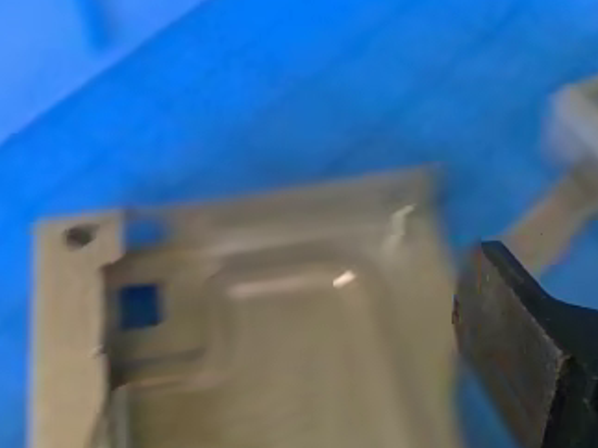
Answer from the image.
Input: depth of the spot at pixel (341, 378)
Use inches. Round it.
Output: 8 inches
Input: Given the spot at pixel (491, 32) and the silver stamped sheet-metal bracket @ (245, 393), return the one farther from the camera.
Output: The spot at pixel (491, 32)
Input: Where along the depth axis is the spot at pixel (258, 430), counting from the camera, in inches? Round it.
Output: 7 inches
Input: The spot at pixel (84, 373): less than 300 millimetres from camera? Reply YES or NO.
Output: YES
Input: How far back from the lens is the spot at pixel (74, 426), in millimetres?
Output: 174 millimetres
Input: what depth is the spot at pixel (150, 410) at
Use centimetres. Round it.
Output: 19 centimetres
